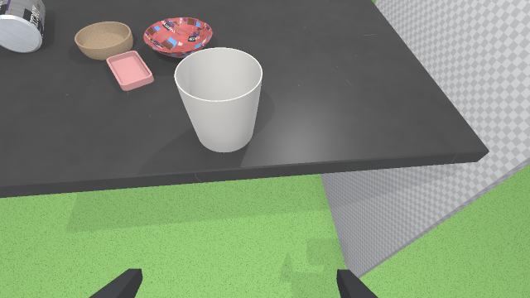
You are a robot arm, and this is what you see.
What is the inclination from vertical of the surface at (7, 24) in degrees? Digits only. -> 0
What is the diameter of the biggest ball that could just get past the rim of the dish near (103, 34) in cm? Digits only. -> 8.7
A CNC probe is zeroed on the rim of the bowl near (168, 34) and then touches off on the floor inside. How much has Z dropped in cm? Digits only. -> 3.2
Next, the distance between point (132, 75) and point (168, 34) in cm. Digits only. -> 11.6
